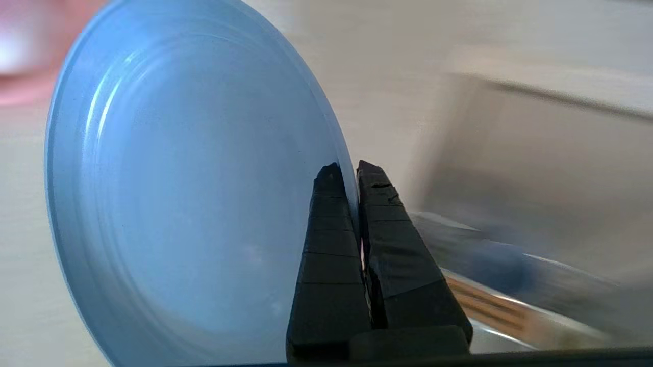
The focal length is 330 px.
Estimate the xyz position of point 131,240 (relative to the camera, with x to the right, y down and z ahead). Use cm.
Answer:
(-11.5, 3.1, 19.4)

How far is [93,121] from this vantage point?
191mm

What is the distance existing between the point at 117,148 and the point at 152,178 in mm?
29

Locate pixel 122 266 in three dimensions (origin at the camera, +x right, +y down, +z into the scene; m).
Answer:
(-0.121, 0.047, 0.195)

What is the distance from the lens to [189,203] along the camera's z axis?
0.18m

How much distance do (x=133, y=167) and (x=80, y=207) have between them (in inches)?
1.67

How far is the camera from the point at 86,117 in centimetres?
19.0

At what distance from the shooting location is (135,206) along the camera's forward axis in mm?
193

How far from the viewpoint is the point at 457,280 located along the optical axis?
1.598 ft

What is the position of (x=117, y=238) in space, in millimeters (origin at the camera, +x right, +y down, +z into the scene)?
(-124, 31, 196)

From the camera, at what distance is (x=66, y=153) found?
0.630 ft

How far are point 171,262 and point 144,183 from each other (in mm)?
48

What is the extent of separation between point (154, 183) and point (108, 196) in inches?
1.31

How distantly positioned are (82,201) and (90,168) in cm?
2.0

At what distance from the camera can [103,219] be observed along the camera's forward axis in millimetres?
197

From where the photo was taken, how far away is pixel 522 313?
0.45 meters

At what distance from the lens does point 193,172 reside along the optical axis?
0.18 metres
